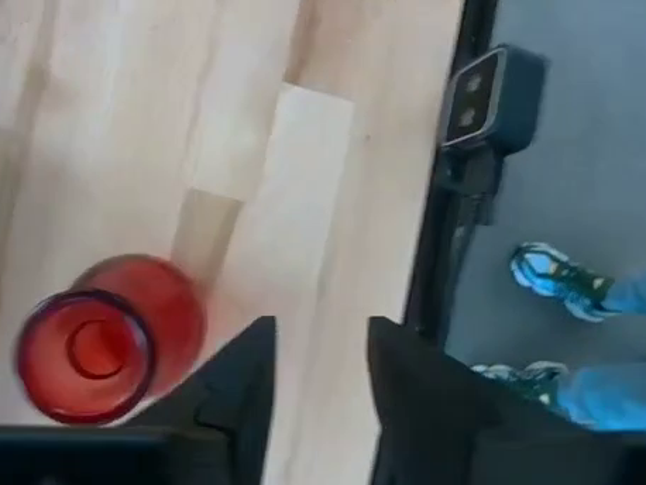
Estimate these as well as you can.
<question>What is the depth gap between the gripper fingertips and the round red vase, along the approach direction only?</question>
<answer>The remaining forward travel before the fingers are even with the round red vase is 1.4 in.</answer>
<question>Within 1 in, is the end effector aimed at the round red vase? Answer yes or no.</question>
<answer>No</answer>
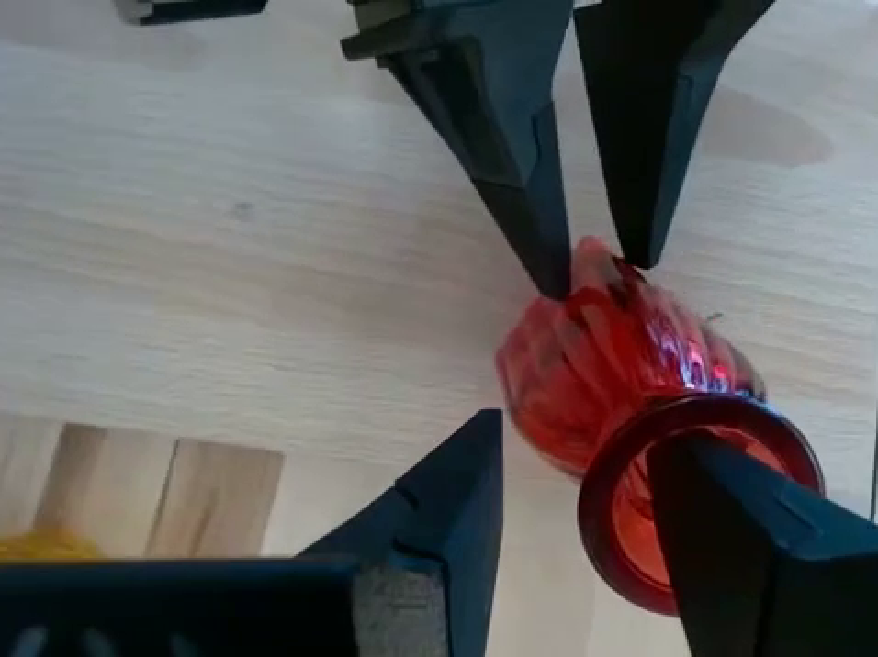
<question>What is the depth gap between the gripper fingertips and the red vase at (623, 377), along the approach direction only?</question>
<answer>The remaining forward travel before the fingers are even with the red vase is 0.9 in.</answer>
